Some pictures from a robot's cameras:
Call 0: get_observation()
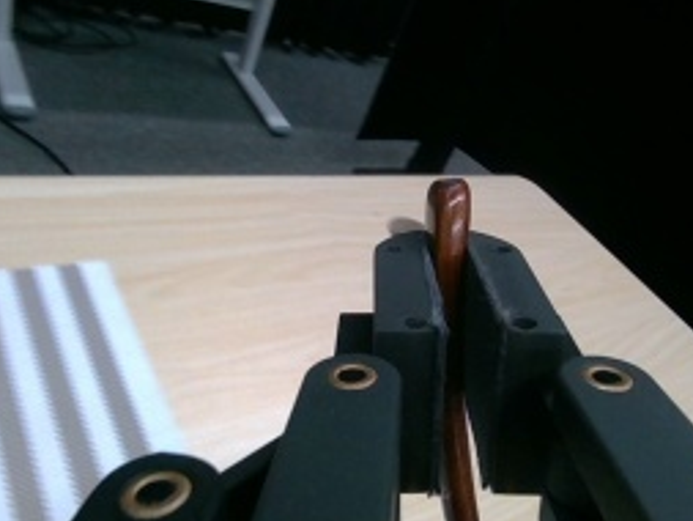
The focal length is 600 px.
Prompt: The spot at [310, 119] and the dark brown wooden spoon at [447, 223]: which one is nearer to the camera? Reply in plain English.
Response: From the camera's viewpoint, the closer of the spot at [310, 119] and the dark brown wooden spoon at [447, 223] is the dark brown wooden spoon at [447, 223].

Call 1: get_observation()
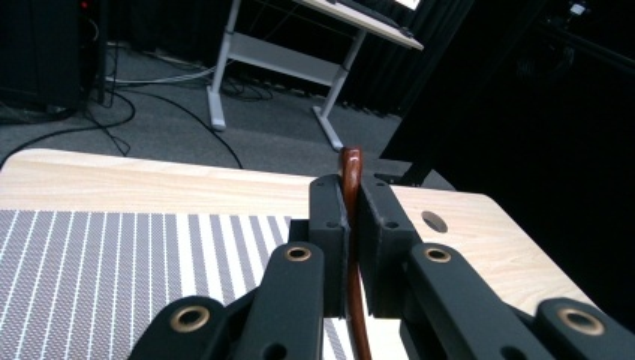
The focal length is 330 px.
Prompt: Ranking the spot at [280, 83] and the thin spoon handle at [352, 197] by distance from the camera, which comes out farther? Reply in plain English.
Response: Between the spot at [280, 83] and the thin spoon handle at [352, 197], the object deeper in the scene is the spot at [280, 83].

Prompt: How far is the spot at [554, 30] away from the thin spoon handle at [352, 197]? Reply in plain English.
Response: The spot at [554, 30] and the thin spoon handle at [352, 197] are 168.0 cm apart.

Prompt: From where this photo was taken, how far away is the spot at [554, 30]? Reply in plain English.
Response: Looking through the camera, the spot at [554, 30] is about 132.6 cm away.

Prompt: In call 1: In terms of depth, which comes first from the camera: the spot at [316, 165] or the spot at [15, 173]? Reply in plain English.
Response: Depth-wise, of the spot at [316, 165] and the spot at [15, 173], the nearer is the spot at [15, 173].

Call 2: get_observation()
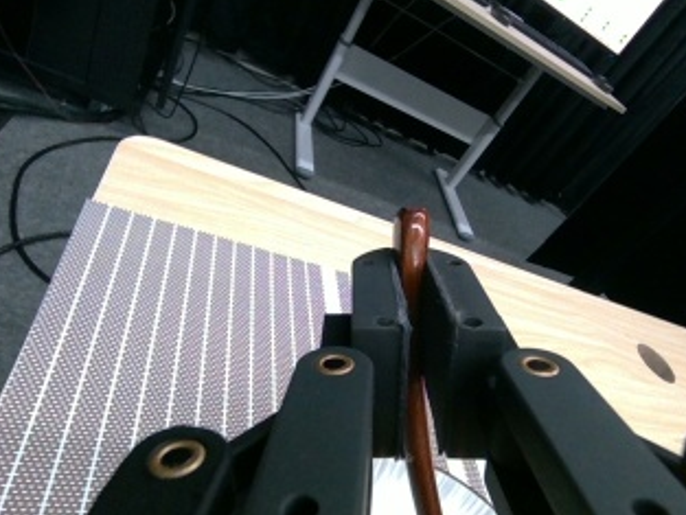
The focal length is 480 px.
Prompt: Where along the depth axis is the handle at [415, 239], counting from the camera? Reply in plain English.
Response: The distance from the camera to the handle at [415, 239] is 10.1 cm.

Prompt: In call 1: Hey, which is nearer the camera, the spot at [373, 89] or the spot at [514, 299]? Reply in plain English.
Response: Of the spot at [373, 89] and the spot at [514, 299], the shallower in depth is the spot at [514, 299].

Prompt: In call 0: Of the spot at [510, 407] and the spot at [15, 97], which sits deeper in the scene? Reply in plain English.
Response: Of the two, the spot at [510, 407] and the spot at [15, 97], the farther is the spot at [15, 97].

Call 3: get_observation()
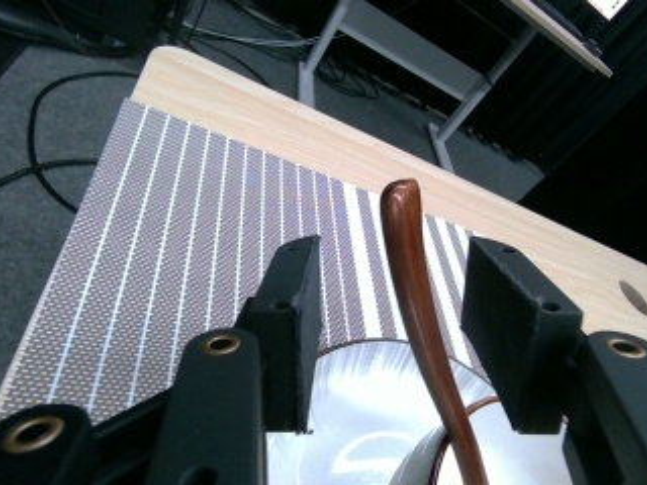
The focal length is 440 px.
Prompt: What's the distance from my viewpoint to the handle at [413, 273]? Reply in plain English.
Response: The distance between the lens and the handle at [413, 273] is 10.3 cm.

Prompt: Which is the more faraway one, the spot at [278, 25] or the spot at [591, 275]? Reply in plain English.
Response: For the spot at [278, 25] versus the spot at [591, 275], the deeper object is the spot at [278, 25].

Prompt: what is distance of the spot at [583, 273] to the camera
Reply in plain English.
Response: The spot at [583, 273] has a depth from the camera of 45.3 cm.

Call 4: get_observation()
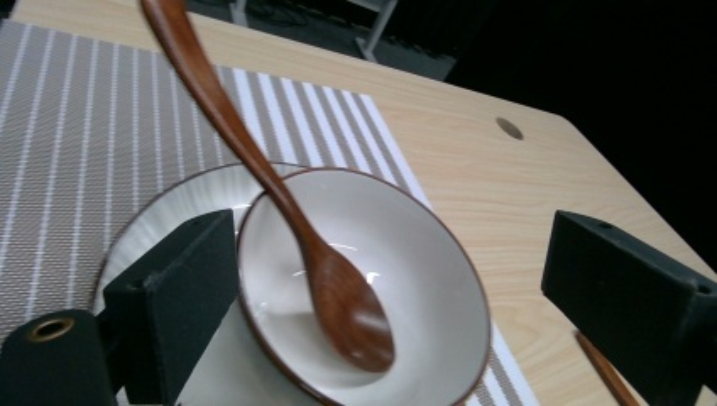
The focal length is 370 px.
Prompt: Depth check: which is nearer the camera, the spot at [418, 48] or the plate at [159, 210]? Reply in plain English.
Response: Of the spot at [418, 48] and the plate at [159, 210], the shallower in depth is the plate at [159, 210].

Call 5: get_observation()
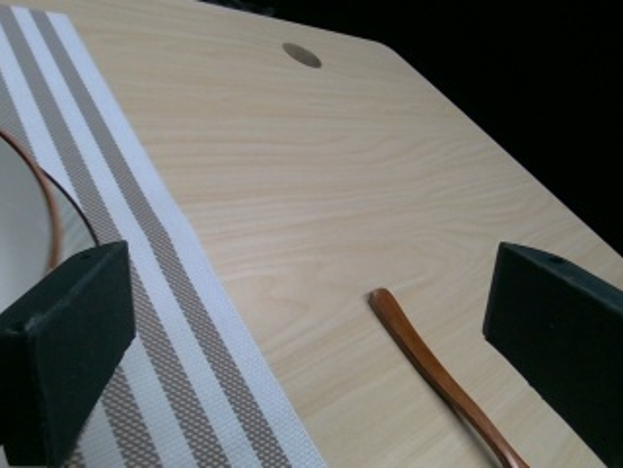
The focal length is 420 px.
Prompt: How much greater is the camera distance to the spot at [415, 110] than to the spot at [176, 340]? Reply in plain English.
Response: The camera's distance to the spot at [415, 110] is greater than its distance to the spot at [176, 340] by 34.5 cm.

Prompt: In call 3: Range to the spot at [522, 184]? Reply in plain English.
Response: In camera coordinates, the spot at [522, 184] has a depth of 240.9 cm.

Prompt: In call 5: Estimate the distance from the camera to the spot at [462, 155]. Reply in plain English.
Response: The spot at [462, 155] appears at a camera distance of 49.5 cm.

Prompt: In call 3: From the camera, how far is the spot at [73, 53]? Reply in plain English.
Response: The spot at [73, 53] sits 129.4 cm from the camera.

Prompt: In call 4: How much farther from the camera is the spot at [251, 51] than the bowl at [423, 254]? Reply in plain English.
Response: The spot at [251, 51] sits deeper in the scene than the bowl at [423, 254], by 16.9 cm.

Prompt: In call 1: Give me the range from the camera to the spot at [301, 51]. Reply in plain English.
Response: From the look of it, the spot at [301, 51] is 209.0 cm from the camera.

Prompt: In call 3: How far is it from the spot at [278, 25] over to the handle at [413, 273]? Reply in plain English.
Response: A straight line from the spot at [278, 25] to the handle at [413, 273] would be 226.7 cm long.

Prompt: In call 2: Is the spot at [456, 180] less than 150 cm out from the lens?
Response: no

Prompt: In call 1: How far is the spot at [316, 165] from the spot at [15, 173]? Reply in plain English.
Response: The spot at [316, 165] and the spot at [15, 173] are 149.8 cm apart.

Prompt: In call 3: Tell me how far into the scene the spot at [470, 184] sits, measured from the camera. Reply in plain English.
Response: Measured from the camera, the spot at [470, 184] is 45.1 cm away.

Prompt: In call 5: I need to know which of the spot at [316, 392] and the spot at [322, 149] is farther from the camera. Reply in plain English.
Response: As for the spot at [316, 392] and the spot at [322, 149], the farther away is the spot at [322, 149].

